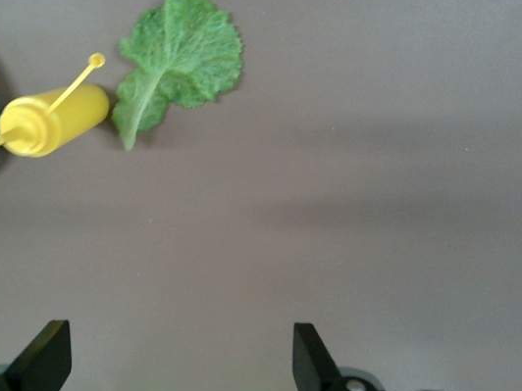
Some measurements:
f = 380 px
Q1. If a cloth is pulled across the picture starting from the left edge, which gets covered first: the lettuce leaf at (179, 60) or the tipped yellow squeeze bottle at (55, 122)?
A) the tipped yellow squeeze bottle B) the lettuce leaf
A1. A)

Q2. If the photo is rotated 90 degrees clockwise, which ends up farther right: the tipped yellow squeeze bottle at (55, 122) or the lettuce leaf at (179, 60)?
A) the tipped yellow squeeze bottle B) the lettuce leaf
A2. B)

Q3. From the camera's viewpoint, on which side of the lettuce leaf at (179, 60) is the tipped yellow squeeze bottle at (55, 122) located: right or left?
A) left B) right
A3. A)

